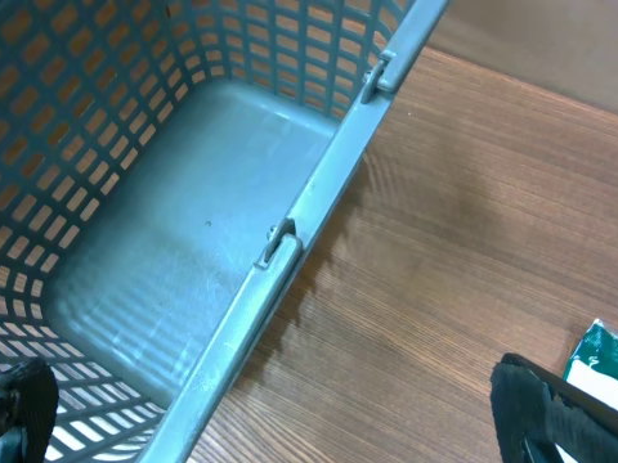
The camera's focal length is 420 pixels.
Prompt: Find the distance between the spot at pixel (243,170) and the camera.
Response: 47.6 centimeters, roughly.

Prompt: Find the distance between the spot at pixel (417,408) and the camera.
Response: 41.8 centimeters, roughly.

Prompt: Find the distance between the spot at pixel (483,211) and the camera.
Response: 49.4 centimeters, roughly.

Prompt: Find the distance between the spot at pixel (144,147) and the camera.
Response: 46.9 centimeters, roughly.

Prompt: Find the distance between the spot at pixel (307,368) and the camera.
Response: 43.3 centimeters, roughly.

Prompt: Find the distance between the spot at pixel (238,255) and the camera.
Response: 44.2 centimeters, roughly.

